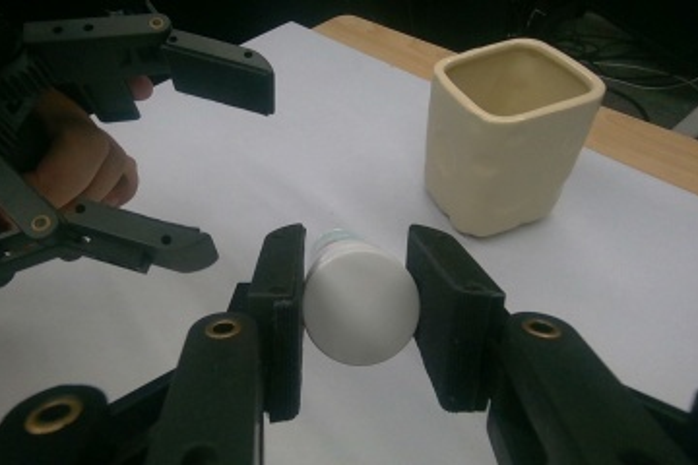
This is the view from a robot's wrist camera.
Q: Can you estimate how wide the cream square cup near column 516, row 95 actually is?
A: approx. 9.9 centimeters
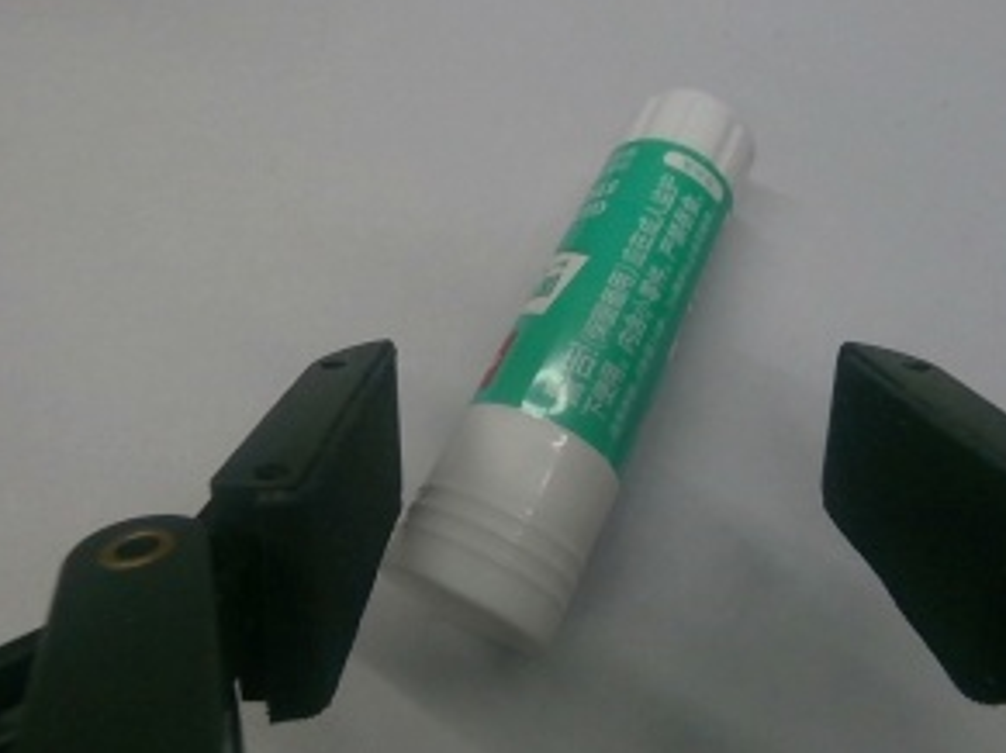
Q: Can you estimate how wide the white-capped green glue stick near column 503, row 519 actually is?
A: approx. 2.2 centimeters
